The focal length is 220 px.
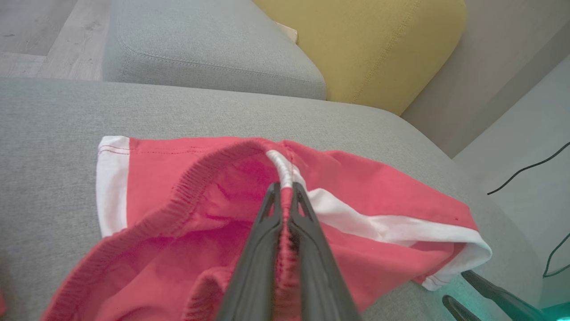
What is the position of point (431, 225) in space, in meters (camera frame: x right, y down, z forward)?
(0.120, 0.045, 0.175)

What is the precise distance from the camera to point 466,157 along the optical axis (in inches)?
34.55

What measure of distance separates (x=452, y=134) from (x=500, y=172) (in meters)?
0.288

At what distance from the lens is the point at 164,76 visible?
431mm

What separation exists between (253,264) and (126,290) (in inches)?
4.23

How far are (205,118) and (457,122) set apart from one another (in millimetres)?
794

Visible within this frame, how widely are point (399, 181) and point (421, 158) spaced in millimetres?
285

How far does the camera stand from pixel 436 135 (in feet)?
2.468

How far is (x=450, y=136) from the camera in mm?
718

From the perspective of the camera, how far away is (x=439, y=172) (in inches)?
16.18

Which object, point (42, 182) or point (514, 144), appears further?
point (514, 144)

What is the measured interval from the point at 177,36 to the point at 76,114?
1.116ft

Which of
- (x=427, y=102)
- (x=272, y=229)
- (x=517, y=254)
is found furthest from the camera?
(x=427, y=102)

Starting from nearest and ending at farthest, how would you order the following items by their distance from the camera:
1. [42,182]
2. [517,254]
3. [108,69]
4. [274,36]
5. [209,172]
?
[209,172]
[42,182]
[517,254]
[108,69]
[274,36]

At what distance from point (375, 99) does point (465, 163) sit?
0.535 metres

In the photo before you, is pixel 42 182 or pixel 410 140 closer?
pixel 42 182

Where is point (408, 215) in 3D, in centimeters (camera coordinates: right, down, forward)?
(10.2, 3.7, 17.9)

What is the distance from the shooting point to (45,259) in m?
0.121

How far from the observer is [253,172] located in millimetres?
123

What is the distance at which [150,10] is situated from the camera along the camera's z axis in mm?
491

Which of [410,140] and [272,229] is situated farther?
[410,140]

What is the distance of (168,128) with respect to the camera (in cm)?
23.0

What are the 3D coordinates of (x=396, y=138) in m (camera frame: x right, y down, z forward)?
(0.226, -0.064, 0.441)
